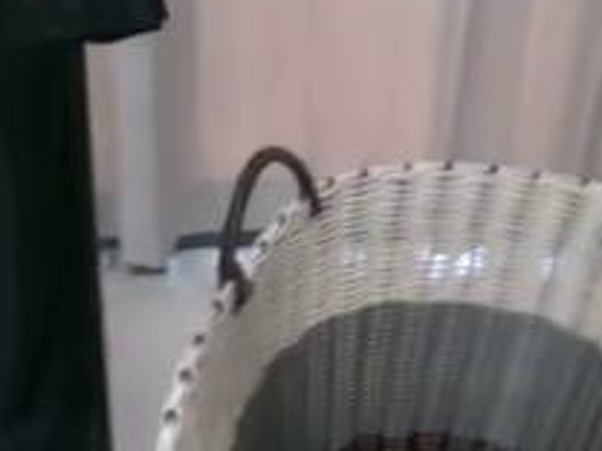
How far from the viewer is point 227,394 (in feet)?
2.243

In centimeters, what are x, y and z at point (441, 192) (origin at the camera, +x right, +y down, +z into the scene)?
(12.1, -2.9, 83.3)

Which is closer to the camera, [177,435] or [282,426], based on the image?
[177,435]

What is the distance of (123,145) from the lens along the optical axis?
4.459 feet

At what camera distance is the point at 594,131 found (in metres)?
1.497

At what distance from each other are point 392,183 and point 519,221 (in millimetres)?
133

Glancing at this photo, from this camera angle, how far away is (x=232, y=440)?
0.714m

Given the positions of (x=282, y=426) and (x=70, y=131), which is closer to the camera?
(x=70, y=131)

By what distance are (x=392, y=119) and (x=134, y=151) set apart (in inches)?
16.27

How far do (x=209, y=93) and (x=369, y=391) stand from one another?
2.174 ft

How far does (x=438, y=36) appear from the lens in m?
1.419

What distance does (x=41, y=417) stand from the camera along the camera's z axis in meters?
0.713

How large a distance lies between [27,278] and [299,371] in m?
0.285

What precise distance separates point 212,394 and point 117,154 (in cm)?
82.0

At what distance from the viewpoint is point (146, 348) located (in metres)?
1.299

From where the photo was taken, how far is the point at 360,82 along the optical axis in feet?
4.787

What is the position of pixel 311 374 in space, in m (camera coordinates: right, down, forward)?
(0.008, 0.135, 0.852)

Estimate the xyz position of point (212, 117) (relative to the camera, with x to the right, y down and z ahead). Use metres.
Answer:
(-0.139, -0.168, 1.442)

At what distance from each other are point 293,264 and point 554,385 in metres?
0.321

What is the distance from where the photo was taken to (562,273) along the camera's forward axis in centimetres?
88.0
